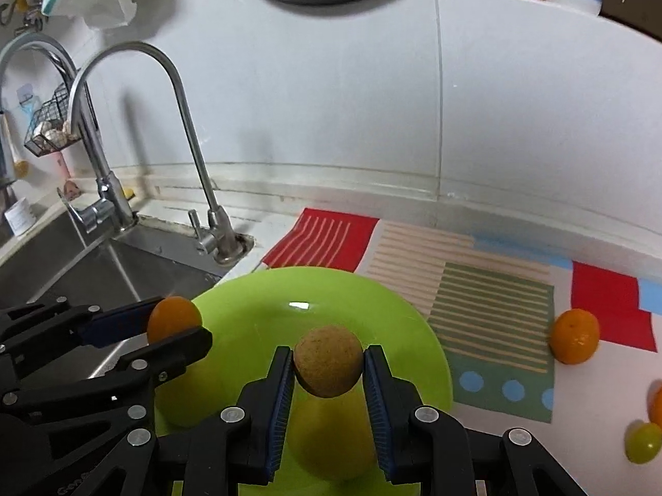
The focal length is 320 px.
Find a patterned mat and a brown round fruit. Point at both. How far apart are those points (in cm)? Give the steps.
Patterned mat: pixel (493, 296), depth ~ 24.0 cm
Brown round fruit: pixel (327, 360), depth ~ 10.7 cm
Gap in the image plane ~ 13.9 cm
Depth gap = 24.0 - 10.7 = 13.3 cm
Total distance = sqrt(gap in the image plane**2 + depth gap**2) = sqrt(13.9**2 + 13.3**2) = 19.2 cm
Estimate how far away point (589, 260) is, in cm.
23.3
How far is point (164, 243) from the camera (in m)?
0.410
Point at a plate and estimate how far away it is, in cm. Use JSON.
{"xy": [323, 290], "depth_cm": 25.2}
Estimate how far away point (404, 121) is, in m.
0.270
